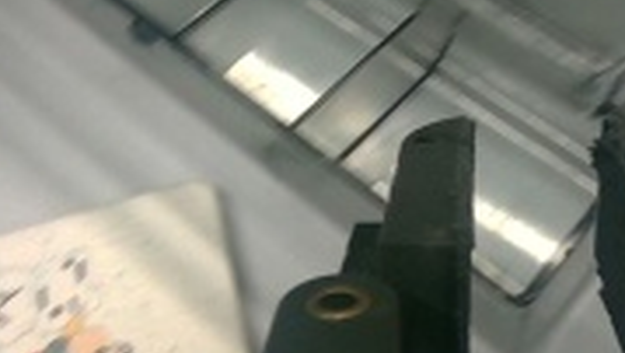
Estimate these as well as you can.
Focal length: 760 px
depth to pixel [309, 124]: 7.4 inches
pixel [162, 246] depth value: 6.9 inches
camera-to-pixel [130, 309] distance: 6.6 inches
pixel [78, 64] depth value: 8.2 inches
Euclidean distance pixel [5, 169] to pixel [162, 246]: 1.9 inches
